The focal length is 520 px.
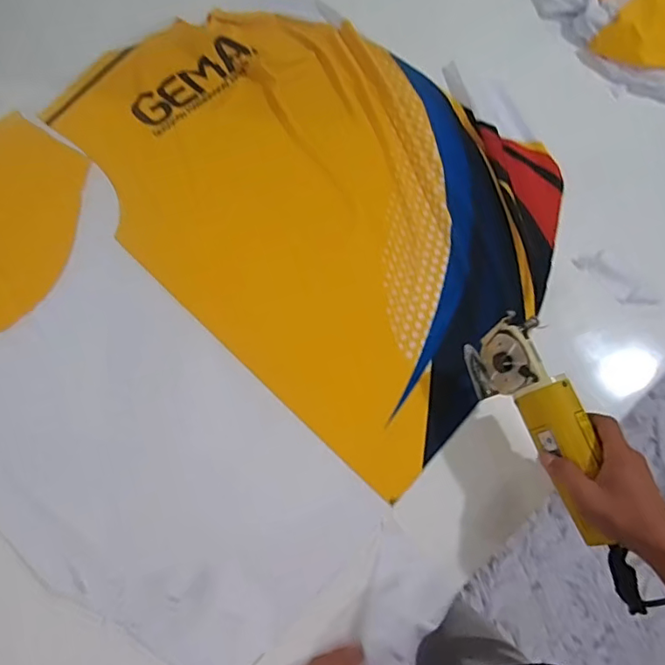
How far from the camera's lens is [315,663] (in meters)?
0.489

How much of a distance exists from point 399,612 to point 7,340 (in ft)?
1.865

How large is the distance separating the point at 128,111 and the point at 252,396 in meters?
0.511

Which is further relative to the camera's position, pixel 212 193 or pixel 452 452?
pixel 212 193

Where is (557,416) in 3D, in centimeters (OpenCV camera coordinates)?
(23.1, 8.6, 52.9)

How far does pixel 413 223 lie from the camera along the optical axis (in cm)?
74.5

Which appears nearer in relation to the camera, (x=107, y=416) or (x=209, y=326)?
(x=107, y=416)

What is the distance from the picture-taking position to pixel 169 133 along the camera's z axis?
802 mm

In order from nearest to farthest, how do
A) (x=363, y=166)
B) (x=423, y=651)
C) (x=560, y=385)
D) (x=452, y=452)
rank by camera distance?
1. (x=560, y=385)
2. (x=452, y=452)
3. (x=423, y=651)
4. (x=363, y=166)

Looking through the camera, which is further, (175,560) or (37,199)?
(37,199)

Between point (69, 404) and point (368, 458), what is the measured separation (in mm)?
349

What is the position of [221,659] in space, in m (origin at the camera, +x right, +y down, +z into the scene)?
(-0.115, 0.339, 0.534)

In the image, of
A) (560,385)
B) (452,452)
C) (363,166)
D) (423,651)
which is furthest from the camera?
(363,166)

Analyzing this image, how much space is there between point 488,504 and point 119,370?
1.502ft

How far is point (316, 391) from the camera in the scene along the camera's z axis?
0.643 metres

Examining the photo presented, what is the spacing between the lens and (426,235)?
0.737 meters

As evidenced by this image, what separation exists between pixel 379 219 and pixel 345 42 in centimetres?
35.0

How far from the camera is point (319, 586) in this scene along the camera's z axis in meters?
0.556

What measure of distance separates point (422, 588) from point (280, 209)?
0.518 meters

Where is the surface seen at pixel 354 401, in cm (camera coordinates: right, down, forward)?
(2.7, 8.6, 64.4)

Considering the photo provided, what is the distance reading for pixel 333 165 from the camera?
0.783 metres

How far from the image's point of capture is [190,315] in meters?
0.665

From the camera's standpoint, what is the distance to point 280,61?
2.783ft
